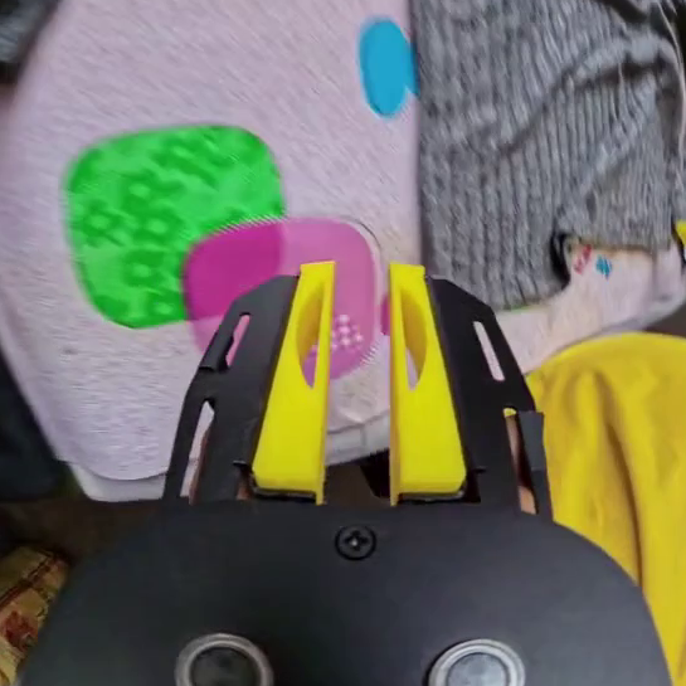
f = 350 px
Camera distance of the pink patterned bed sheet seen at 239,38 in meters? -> 0.188m.
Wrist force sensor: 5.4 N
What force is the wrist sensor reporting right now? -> The wrist sensor is reporting a force of 5.4 N.
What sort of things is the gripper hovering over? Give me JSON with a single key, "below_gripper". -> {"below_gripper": "loosely spread cloths and garments"}
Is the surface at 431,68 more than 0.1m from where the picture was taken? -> Yes.
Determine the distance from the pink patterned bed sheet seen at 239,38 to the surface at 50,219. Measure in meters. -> 0.194m.
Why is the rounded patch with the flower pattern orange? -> It's green, not orange.
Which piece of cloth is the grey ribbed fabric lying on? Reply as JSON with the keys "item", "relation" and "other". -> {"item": "grey ribbed fabric", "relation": "on", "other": "pale pink cloth with colourful shapes"}
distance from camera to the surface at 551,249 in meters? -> 0.343m.
